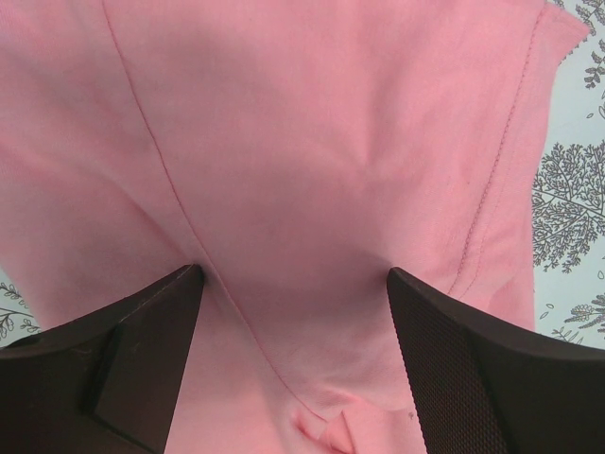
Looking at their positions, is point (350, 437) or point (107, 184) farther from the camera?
point (350, 437)

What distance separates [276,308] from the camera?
15.3 centimetres

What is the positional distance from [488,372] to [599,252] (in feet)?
0.519

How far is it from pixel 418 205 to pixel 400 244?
17mm

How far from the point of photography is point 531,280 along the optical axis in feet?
0.554

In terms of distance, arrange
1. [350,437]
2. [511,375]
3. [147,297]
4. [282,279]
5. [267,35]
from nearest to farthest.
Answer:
[511,375] < [147,297] < [267,35] < [282,279] < [350,437]

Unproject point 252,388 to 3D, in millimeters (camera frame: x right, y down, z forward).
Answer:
(-19, 70, 165)

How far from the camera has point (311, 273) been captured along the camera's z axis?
0.151 m

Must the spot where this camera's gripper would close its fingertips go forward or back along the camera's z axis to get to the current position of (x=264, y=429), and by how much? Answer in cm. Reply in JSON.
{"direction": "forward", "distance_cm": 2.2}

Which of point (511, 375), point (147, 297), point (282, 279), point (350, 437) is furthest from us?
point (350, 437)

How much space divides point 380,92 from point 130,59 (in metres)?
0.087

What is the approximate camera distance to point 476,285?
159 millimetres

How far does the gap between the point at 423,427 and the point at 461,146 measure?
101 millimetres

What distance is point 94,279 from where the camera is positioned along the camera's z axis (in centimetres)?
14.2

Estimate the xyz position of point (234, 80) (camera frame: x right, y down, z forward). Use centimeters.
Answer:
(-2.1, -5.2, 12.9)

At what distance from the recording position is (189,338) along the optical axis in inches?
5.30

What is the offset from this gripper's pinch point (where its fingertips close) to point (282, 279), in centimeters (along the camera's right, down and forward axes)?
(-0.4, 0.2, 0.0)

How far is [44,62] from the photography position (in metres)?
0.120

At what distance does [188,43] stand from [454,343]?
121 millimetres

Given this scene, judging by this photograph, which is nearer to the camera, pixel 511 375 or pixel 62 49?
pixel 511 375

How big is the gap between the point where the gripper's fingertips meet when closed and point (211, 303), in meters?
0.035

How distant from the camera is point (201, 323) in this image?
0.507 feet

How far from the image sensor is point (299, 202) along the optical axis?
0.466 ft

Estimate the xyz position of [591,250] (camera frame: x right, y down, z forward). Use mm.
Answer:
(145, 10, 179)

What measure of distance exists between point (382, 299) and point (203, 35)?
0.394 feet

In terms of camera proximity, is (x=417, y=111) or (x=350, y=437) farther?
(x=350, y=437)

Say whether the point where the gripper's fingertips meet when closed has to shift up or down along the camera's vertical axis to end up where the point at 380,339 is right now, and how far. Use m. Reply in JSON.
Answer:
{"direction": "down", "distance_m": 0.029}
